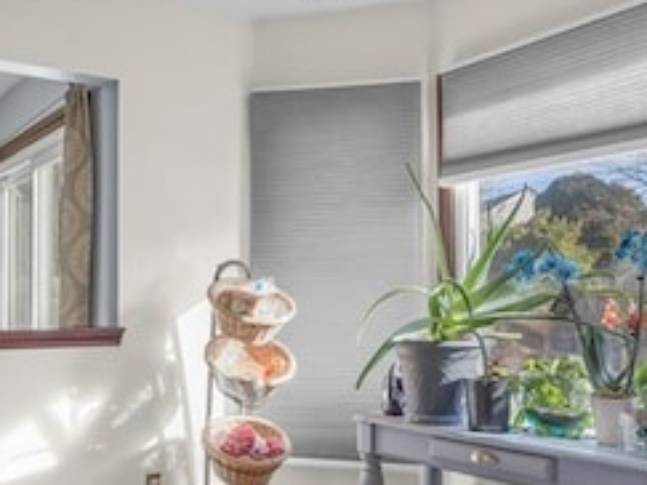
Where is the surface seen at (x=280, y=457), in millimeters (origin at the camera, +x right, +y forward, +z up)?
(-172, 2910, -835)

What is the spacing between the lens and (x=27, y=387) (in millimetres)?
2784

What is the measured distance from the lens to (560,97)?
303cm

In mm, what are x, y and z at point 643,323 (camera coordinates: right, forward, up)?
(927, 2481, -259)

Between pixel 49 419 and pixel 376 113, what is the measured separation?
1905 mm

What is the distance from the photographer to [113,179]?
3.18 metres

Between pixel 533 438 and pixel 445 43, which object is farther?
pixel 445 43

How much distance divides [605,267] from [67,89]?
2419 millimetres

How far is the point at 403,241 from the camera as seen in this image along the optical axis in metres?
3.40

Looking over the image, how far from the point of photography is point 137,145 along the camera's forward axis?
10.5ft

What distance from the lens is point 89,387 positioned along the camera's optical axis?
2.96m

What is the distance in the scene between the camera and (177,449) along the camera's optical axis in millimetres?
3202

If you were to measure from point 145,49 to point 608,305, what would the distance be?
204 cm

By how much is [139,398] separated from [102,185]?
933 millimetres

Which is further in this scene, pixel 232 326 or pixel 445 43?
pixel 445 43

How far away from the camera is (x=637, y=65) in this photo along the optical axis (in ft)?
9.27

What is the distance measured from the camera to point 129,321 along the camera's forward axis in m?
3.11

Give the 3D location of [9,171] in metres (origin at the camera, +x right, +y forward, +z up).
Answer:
(-2.03, 4.74, 0.46)

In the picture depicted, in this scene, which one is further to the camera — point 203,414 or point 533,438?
point 203,414

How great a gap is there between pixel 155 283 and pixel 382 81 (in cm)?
131

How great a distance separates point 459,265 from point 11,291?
3152 millimetres
